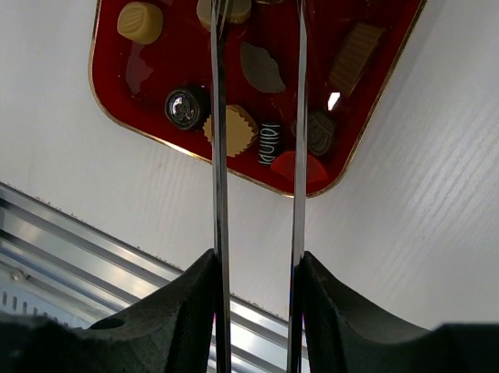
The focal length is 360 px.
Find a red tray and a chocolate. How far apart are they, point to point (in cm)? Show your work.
Red tray: pixel (132, 76), depth ≈ 22.8 cm
Chocolate: pixel (187, 103), depth ≈ 21.1 cm
Offset in the image plane ≈ 4.5 cm
Depth offset = 22.8 - 21.1 = 1.7 cm
Distance = √(offset in the image plane² + depth offset²) = √(4.5² + 1.7²) = 4.8 cm
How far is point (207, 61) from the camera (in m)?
0.213
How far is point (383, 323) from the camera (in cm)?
7.8
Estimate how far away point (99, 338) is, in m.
0.042
